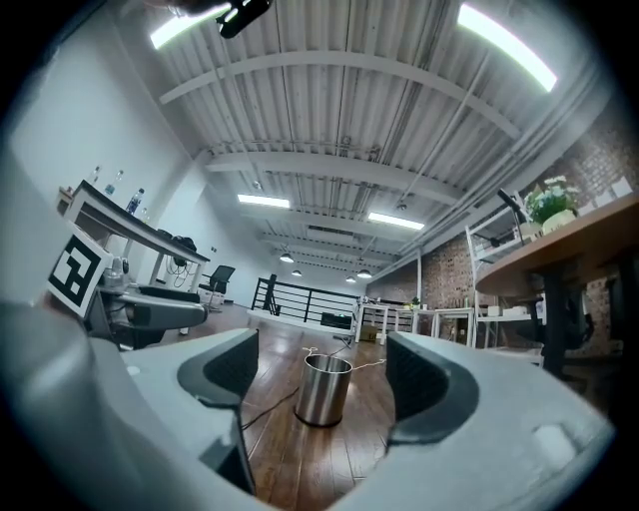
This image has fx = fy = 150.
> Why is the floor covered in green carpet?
It isn't; it's brown wood.
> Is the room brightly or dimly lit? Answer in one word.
Brightly
> Order the spot at x=413, y=226 and the spot at x=320, y=353 by distance to the camera: which is closest?
the spot at x=320, y=353
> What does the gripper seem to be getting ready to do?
Grasp the metal bin
> What's the camera's distance to the wastebasket at x=323, y=391?
0.51 m
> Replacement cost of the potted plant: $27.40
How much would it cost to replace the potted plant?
$27.40
